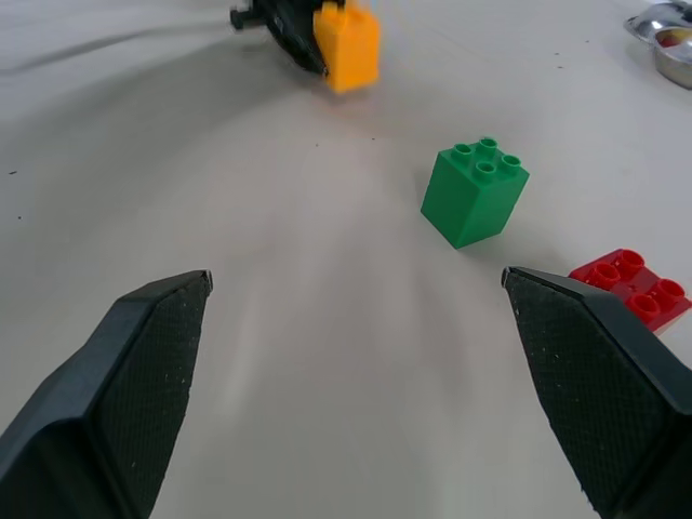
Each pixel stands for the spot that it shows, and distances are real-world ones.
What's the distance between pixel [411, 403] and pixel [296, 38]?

about 0.230 meters

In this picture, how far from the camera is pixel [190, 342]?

about 0.090 meters

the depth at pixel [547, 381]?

about 0.084 meters

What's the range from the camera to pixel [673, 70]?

about 0.382 meters

